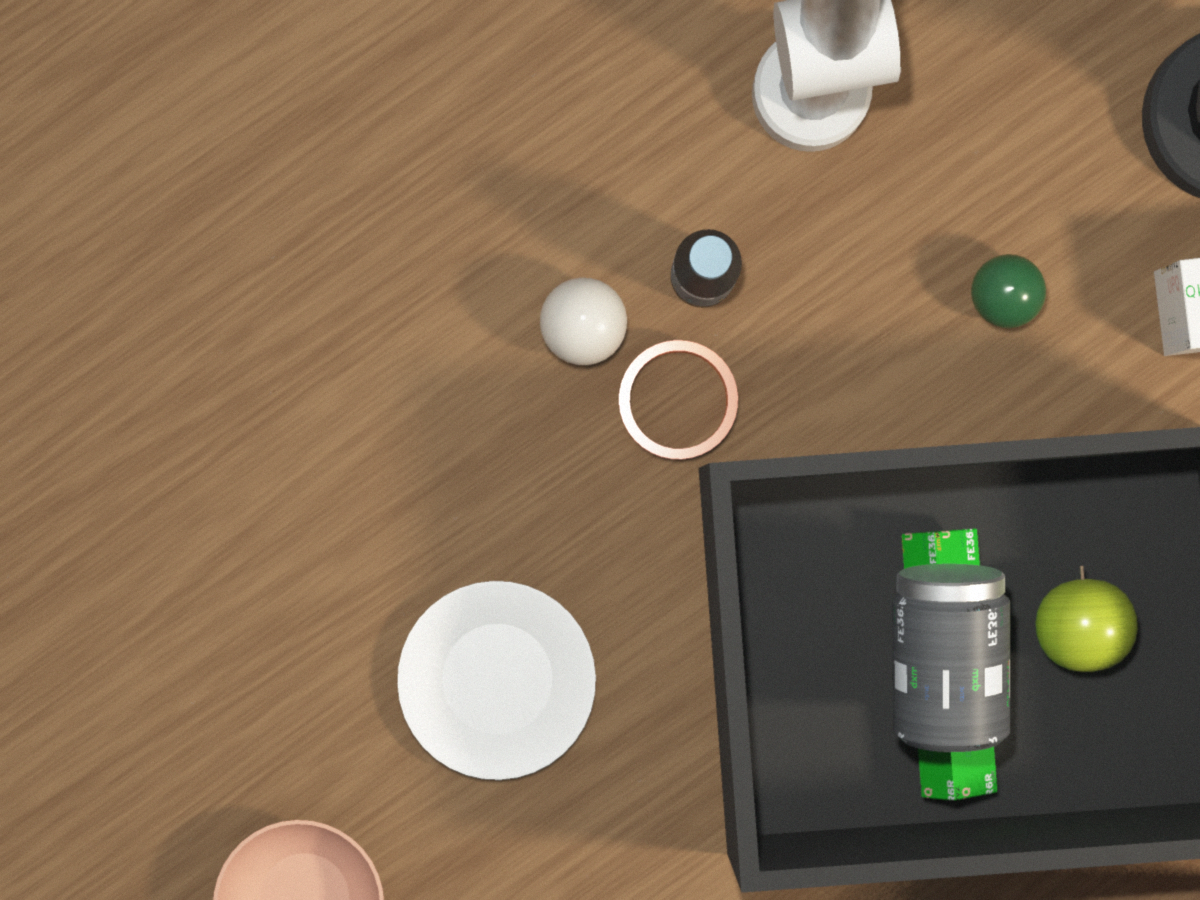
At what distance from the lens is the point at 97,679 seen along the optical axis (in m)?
1.694

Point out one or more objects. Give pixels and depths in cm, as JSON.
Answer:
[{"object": "ball", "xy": [1008, 291], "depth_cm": 164.6}, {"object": "plate", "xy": [496, 680], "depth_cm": 169.0}]

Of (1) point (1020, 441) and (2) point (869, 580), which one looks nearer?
(1) point (1020, 441)

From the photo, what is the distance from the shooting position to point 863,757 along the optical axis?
1689 mm

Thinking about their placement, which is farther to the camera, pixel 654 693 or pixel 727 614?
pixel 654 693

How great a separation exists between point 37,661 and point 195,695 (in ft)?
0.412

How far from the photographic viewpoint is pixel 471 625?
168.9 centimetres

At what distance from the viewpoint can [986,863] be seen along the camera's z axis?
152.1 centimetres

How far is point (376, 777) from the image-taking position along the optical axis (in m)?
1.692

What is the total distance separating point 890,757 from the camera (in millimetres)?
1689

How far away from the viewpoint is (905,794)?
5.540 feet

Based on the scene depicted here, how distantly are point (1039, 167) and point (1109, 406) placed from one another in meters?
0.194

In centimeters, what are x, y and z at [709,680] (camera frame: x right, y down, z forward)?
(8.5, 17.9, 169.4)

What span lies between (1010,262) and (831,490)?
22.1 cm

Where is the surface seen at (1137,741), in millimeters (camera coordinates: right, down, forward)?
(416, 226, 1690)

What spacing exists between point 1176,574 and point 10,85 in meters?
0.985

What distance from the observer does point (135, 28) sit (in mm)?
1708
